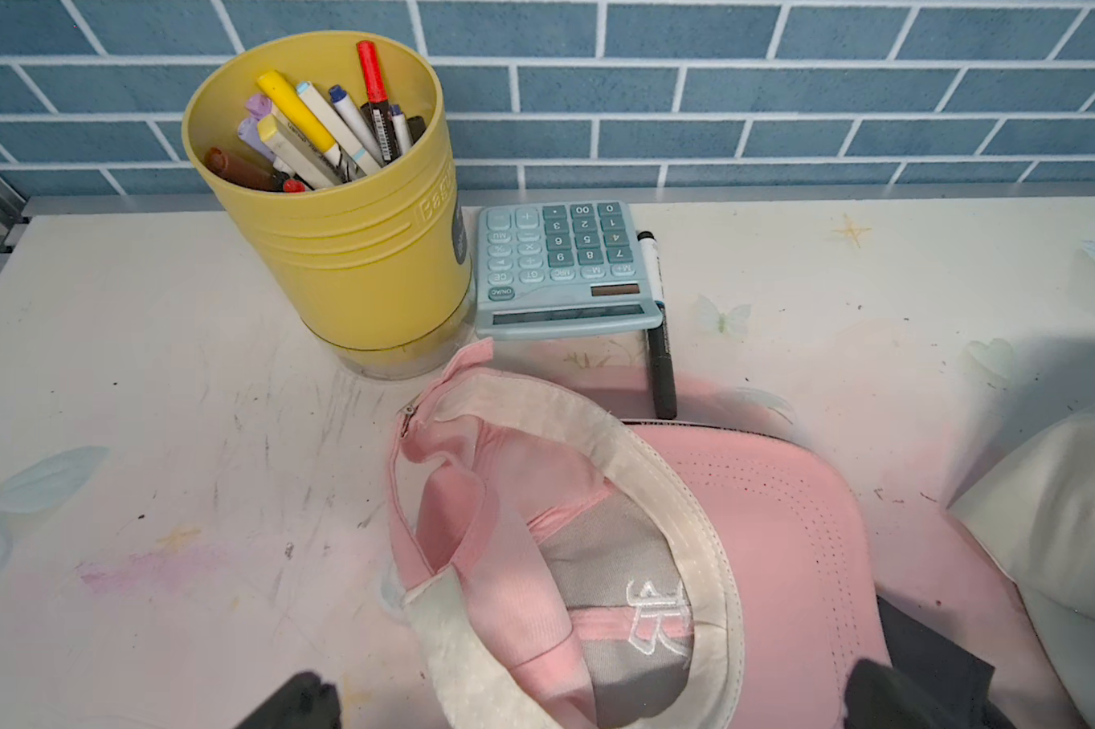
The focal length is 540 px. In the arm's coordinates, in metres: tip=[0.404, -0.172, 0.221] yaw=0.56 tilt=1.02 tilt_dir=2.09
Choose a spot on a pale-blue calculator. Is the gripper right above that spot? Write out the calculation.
Pale-blue calculator: at (562, 262)
Going straight down, the gripper lands at: (566, 704)
Offset right in the image ≈ -0.008 m
Offset up in the image ≈ 0.255 m
Image right, in the arm's axes = (cos(yaw), sin(yaw)) = (cos(0.56), sin(0.56)) = (0.847, 0.531)
Image up, in the arm's axes = (-sin(yaw), cos(yaw)) = (-0.531, 0.847)
Move = offset right × image right + offset up × image up = -0.008 × (0.847, 0.531) + 0.255 × (-0.531, 0.847) = (-0.142, 0.212) m
Goal = tip + move = (0.404, -0.172) + (-0.142, 0.212) = (0.262, 0.040) m
Distance to move = √((-0.142)² + 0.212²) = 0.255 m
Lined up (within 0.02 m)? 0.255 ≥ 0.02, so no
